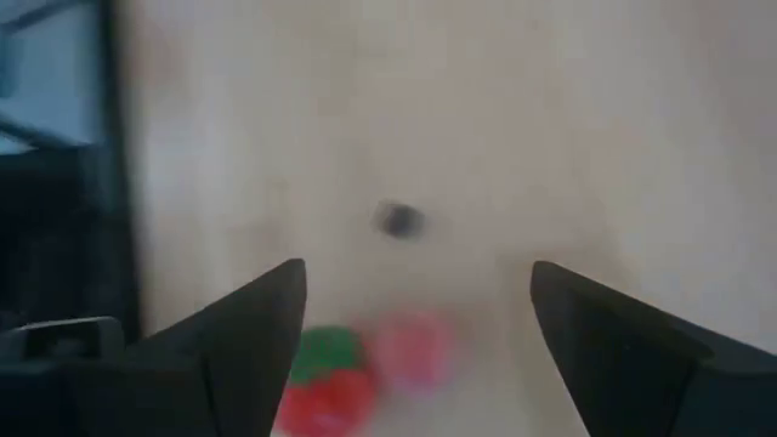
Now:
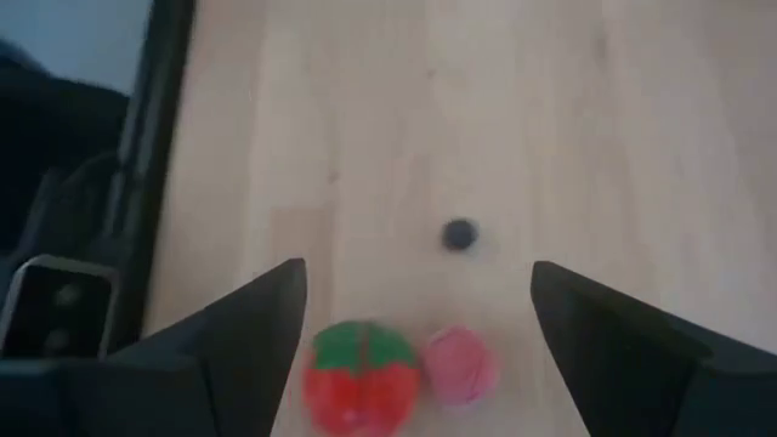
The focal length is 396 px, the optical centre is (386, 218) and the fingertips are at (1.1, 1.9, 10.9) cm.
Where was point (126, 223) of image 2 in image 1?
[108, 264]
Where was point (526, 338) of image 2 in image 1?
[484, 316]
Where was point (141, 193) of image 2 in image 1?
[114, 234]
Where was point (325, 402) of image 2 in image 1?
[287, 413]
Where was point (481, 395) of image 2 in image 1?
[437, 381]
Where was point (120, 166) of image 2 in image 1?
[96, 214]
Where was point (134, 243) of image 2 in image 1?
[119, 282]
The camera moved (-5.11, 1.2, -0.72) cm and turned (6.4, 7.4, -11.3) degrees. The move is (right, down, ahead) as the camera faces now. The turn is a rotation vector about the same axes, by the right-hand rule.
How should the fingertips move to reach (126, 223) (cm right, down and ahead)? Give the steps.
Same point in image 1: (108, 264)
Lens distortion: small
Without the rotation = (108, 264) rotated by (-6.4, -7.4, 11.3) degrees = (11, 249)
Parallax in x = 11 - 126 = -115 px
Pixels from centre = 11 - 386 = -375 px
Depth = (focal length * move right - pixels from centre * move ahead) / parallax = (396 * (-5.11) - (-375) * (-0.72)) / (-115) = (-2023.56 - 270) / (-115) = -2293.56 / (-115) = 19.9 cm
Right of the camera = (x - centre x) * depth / focal length = (126 - 386) * 19.9 / 396 = -13.1 cm
Down from the camera = (y - centre y) * depth / focal length = (223 - 218) * 19.9 / 396 = 0.3 cm
Offset = (right, down, depth) - fingertips = (-13.1, 0.3, 19.9) - (1.1, 1.9, 10.9) = (-14.2, -1.6, 9.0) cm
Between the fingers? no
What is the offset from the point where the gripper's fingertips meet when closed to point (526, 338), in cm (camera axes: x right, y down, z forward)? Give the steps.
Same point in image 1: (484, 316)
Lens distortion: small
Without the rotation = (484, 316) rotated by (-6.4, -7.4, 11.3) degrees = (408, 375)
Parallax in x = 408 - 526 = -118 px
Pixels from centre = 408 - 386 = 22 px
Depth = (focal length * move right - pixels from centre * move ahead) / parallax = (396 * (-5.11) - 22 * (-0.72)) / (-118) = (-2023.56 - (-15.84)) / (-118) = -2007.72 / (-118) = 17.0 cm
Right of the camera = (x - centre x) * depth / focal length = (526 - 386) * 17.0 / 396 = 6.0 cm
Down from the camera = (y - centre y) * depth / focal length = (338 - 218) * 17.0 / 396 = 5.2 cm
Offset = (right, down, depth) - fingertips = (6.0, 5.2, 17.0) - (1.1, 1.9, 10.9) = (4.9, 3.3, 6.1) cm
Between the fingers? no
